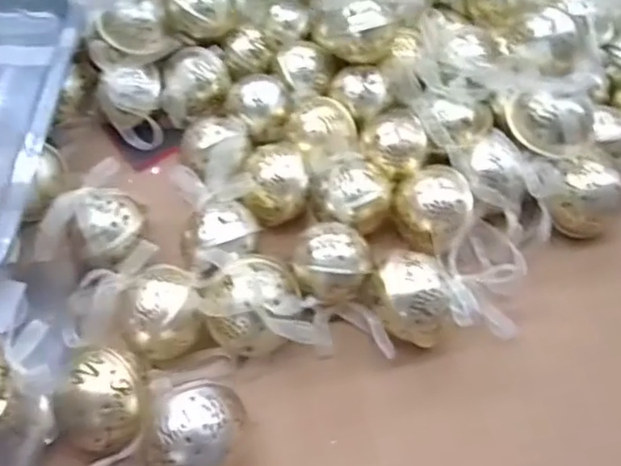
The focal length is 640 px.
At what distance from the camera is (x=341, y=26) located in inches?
19.34

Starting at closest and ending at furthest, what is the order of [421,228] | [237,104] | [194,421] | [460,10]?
1. [194,421]
2. [421,228]
3. [237,104]
4. [460,10]

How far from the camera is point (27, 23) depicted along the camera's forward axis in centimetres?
51.8

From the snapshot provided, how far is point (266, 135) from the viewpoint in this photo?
0.484 metres

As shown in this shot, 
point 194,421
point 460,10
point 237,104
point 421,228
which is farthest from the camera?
point 460,10

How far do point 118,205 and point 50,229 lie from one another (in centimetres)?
4.7

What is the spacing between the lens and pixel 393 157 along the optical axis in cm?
46.5

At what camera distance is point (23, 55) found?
0.498 metres

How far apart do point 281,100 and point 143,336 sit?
0.699ft

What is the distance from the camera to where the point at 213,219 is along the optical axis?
41.5cm

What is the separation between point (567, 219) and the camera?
17.79 inches

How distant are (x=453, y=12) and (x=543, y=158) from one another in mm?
173

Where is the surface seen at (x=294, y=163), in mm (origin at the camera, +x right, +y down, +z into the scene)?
(-11, -49, 445)

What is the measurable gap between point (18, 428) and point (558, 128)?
1.304 ft

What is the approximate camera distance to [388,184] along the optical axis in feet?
1.498

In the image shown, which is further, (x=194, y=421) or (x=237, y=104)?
(x=237, y=104)

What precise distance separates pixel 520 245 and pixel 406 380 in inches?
4.92

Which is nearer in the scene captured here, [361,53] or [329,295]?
[329,295]

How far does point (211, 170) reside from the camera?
1.476 ft

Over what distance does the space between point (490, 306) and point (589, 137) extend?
0.477 feet

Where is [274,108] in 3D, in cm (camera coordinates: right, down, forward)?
(-2.8, -9.7, 49.2)

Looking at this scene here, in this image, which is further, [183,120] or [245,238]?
[183,120]

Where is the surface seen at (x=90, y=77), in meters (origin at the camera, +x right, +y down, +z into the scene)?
(-0.187, -0.131, 0.523)
